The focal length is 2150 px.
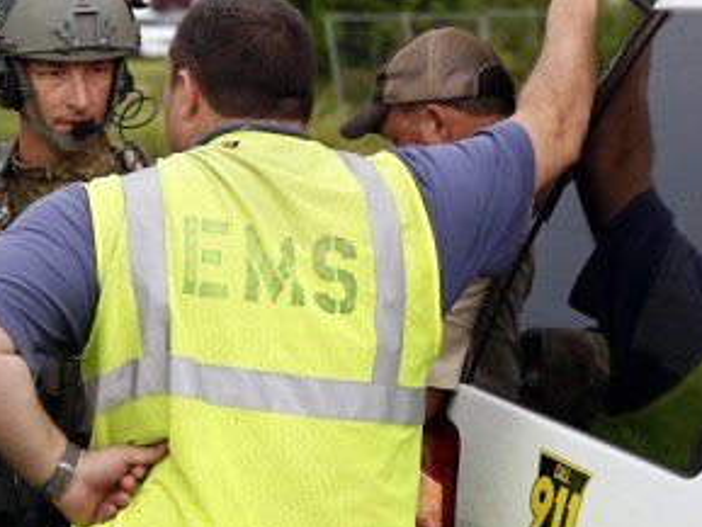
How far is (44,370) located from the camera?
3567 millimetres

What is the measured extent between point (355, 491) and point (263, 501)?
0.13 metres

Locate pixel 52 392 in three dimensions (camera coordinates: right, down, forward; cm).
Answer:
(-50, 22, 359)

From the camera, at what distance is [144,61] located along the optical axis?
50603 mm

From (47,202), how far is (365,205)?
432 millimetres

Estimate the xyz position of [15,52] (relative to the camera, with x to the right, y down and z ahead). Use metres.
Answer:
(-0.65, -0.41, 4.12)

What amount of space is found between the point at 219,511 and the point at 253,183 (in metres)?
0.44

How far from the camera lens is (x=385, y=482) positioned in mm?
2913

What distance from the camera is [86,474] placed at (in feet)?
9.65

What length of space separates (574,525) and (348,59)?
23.5 meters

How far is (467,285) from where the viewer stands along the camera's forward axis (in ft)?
10.1

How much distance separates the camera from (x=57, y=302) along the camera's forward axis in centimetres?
283

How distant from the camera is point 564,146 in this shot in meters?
3.10

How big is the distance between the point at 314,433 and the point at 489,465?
33 cm

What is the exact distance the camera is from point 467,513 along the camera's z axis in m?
3.09

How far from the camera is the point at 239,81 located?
3031 millimetres

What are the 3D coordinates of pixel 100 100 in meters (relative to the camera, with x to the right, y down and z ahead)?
(-0.49, -0.32, 4.20)

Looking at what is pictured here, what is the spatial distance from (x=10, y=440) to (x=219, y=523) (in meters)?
0.33
